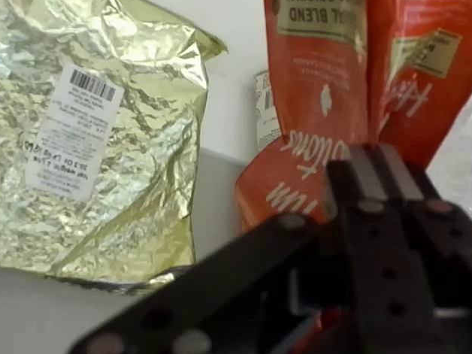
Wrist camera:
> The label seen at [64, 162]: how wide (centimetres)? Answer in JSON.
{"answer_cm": 5.5}
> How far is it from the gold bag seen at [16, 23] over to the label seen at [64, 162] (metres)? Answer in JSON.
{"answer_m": 0.120}
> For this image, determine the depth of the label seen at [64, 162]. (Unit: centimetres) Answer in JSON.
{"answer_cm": 46.2}
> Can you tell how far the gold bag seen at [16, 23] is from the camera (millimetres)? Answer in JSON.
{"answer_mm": 449}
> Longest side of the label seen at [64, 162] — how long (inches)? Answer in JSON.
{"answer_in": 4.3}
